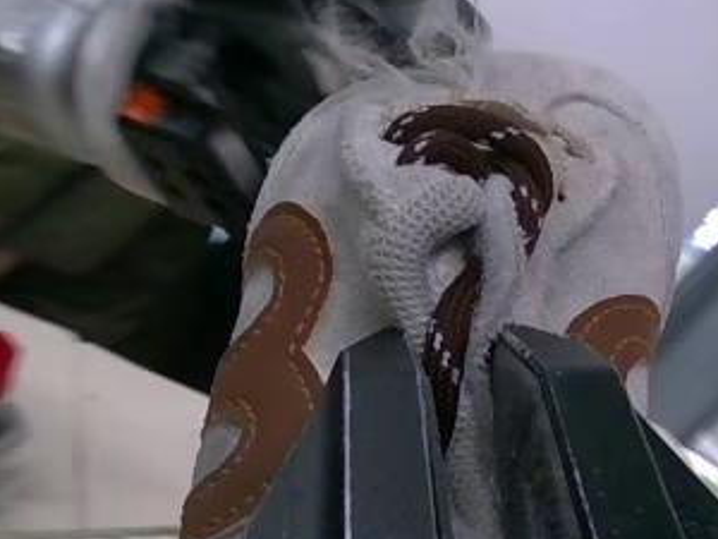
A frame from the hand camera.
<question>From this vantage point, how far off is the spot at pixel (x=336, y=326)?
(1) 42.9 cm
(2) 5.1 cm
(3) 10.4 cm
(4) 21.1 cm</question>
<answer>3</answer>
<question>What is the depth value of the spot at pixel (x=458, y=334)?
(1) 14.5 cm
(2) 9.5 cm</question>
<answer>2</answer>
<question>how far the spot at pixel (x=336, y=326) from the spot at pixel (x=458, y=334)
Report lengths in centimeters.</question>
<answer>1.5 cm.</answer>
